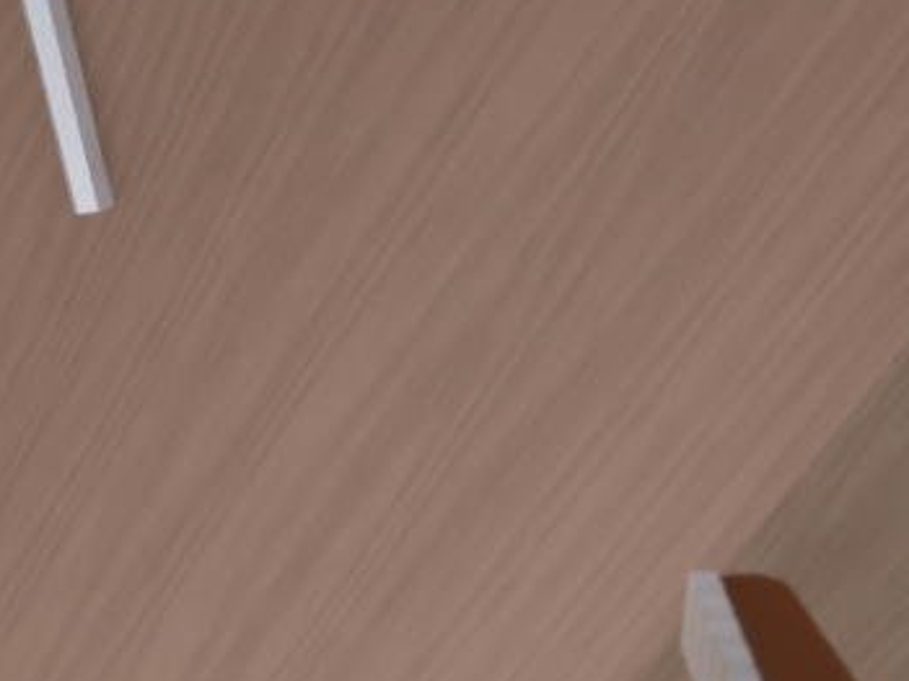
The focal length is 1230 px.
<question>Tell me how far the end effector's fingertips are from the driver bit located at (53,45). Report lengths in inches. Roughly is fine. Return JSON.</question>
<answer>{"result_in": 5}</answer>
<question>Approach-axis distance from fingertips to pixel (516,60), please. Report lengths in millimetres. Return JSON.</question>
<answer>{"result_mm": 110}</answer>
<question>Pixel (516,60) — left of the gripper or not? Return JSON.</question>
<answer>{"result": false}</answer>
